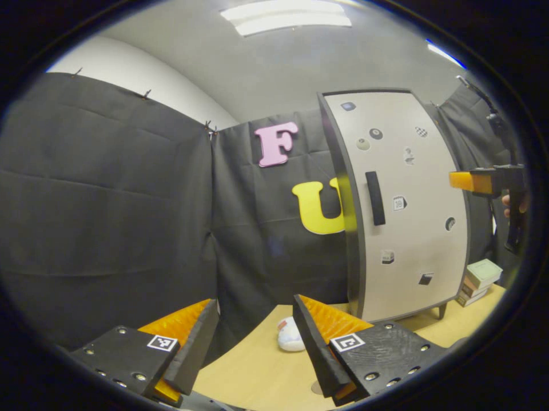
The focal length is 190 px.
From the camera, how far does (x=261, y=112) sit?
2.737m

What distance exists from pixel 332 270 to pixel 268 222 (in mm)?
487

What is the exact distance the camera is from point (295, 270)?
982mm

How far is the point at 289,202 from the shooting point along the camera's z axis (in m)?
1.056

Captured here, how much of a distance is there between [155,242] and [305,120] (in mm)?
1267

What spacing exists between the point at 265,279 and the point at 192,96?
7.701 feet

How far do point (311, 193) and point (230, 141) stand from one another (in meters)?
0.753

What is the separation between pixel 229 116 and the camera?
2.596 meters

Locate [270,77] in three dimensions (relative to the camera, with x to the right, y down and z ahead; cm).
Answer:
(0.4, -196.5, 191.2)

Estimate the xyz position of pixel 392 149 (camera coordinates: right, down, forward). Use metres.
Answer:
(0.353, -0.186, 0.435)

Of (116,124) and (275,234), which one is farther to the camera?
(275,234)

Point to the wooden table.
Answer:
[256, 371]

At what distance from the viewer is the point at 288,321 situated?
0.561 meters

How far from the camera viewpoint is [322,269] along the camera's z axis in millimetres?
941

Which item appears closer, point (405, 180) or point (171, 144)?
point (405, 180)

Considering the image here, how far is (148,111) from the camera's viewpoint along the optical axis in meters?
0.752

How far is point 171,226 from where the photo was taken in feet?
2.749

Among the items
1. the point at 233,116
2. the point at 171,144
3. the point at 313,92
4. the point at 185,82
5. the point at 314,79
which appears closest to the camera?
the point at 171,144
